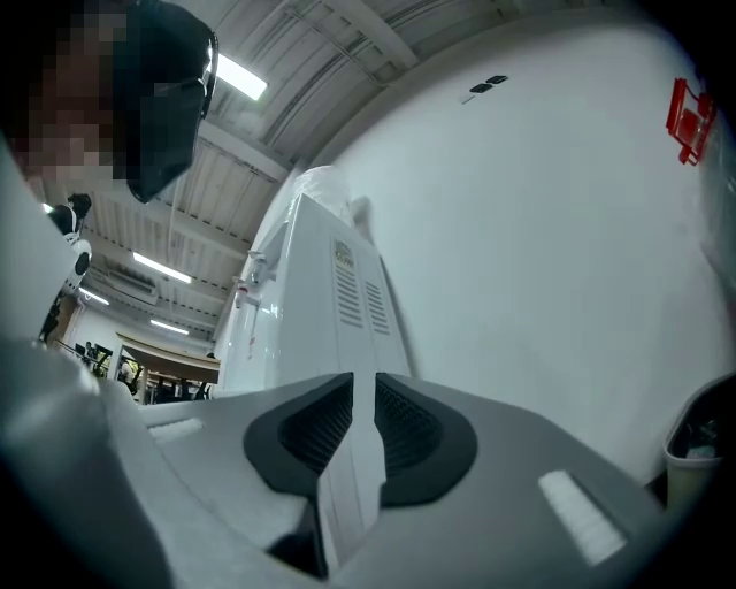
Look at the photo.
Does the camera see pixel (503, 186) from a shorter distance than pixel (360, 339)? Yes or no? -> No.
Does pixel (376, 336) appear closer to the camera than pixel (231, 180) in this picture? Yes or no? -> Yes.
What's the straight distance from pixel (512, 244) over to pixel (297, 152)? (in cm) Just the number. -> 253.4
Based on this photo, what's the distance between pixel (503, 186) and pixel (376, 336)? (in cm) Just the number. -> 43.0
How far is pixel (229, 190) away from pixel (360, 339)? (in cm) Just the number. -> 295.3
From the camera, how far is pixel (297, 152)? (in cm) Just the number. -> 179.9
